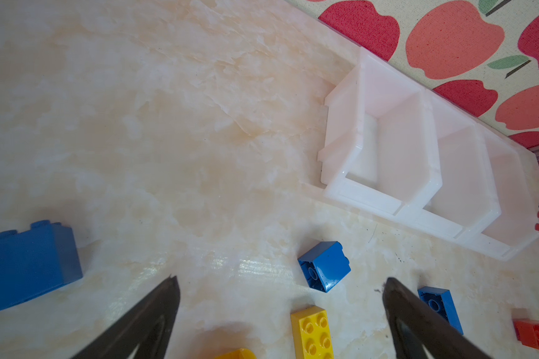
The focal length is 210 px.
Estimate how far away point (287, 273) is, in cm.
22.8
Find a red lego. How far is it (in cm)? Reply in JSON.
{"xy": [529, 327], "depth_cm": 34.1}
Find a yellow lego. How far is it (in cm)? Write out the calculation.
Location: (308, 320)
Endpoints: (293, 336), (329, 331)
Size in the image = sqrt((329 - 293)**2 + (336 - 331)**2) = 36 px
Physical size ~ 3.7 cm
Depth = focal length * physical size / size in the image = 210 * 3.7 / 36 = 21.6 cm
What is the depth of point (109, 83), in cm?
21.1
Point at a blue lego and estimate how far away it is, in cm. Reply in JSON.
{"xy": [325, 263], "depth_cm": 21.5}
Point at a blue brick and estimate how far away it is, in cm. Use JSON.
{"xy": [435, 297], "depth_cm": 27.4}
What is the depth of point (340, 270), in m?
0.219
